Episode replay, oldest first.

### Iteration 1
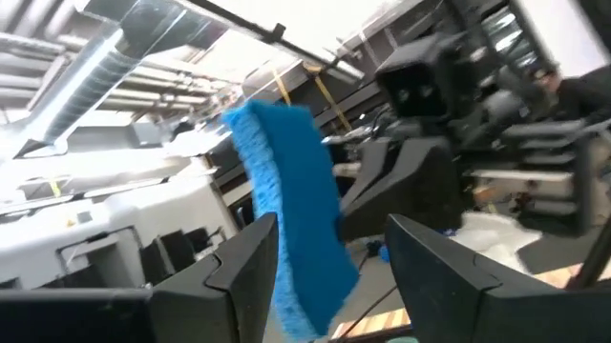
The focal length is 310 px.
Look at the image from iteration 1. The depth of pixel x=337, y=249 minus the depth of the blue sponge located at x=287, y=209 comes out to 2.1 centimetres.
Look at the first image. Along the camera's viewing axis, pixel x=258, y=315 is 7.8 centimetres out.

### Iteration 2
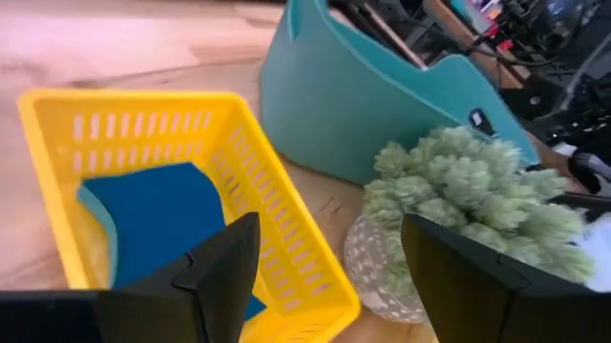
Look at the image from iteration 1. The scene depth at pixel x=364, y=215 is 17.0 centimetres.

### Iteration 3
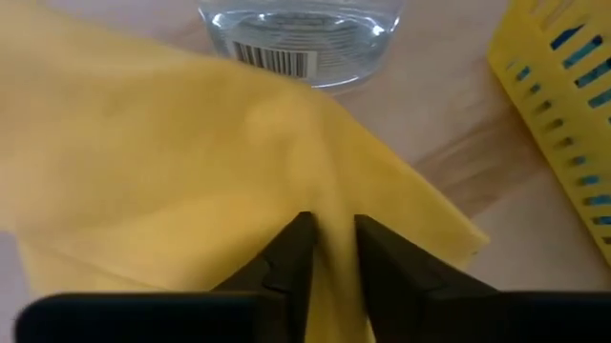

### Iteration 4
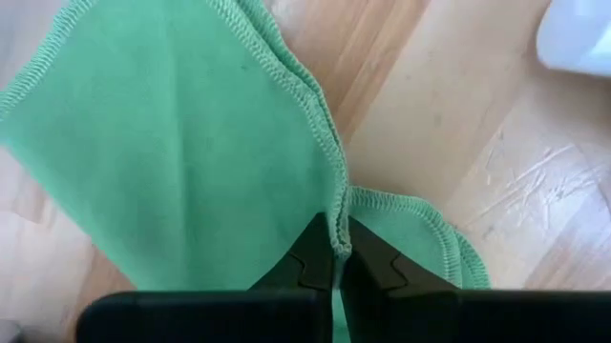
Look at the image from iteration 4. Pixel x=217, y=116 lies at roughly 10.6 centimetres from the camera.

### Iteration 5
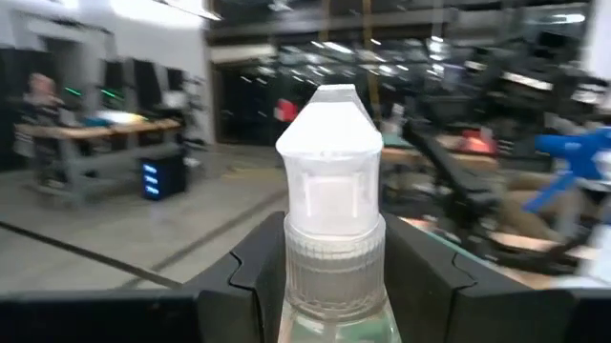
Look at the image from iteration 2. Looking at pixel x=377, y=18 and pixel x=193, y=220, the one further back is pixel x=377, y=18.

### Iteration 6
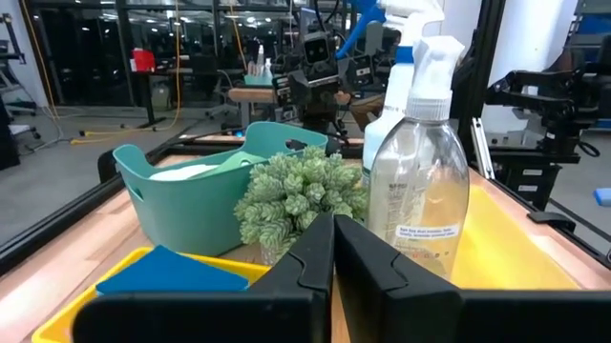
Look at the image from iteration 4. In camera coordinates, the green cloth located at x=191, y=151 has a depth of 11.0 centimetres.
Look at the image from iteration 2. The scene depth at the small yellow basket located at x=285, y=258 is 19.3 centimetres.
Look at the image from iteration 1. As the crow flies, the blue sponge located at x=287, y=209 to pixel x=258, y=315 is 6.1 centimetres.
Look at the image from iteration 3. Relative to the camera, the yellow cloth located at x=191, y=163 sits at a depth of 12.0 centimetres.
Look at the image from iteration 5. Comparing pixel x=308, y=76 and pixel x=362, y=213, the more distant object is pixel x=308, y=76.
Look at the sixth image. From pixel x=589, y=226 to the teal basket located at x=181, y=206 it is 284.4 centimetres.
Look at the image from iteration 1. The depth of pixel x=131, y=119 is 366.1 centimetres.
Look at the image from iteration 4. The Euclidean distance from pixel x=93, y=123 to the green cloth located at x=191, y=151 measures 3.5 centimetres.
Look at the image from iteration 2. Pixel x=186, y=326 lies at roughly 5.4 centimetres from the camera.
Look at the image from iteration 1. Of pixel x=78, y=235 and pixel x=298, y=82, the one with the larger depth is pixel x=298, y=82.
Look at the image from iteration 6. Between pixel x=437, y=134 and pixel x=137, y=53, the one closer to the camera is pixel x=437, y=134.
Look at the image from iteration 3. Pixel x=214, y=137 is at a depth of 12.1 centimetres.
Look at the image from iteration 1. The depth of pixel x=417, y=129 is 21.2 centimetres.
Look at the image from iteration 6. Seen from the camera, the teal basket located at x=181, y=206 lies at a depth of 33.1 centimetres.
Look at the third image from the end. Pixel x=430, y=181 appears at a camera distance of 11.8 centimetres.
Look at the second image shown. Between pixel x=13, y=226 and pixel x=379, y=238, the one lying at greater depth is pixel x=379, y=238.
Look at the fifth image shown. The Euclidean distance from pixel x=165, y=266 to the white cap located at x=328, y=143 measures 240.5 centimetres.
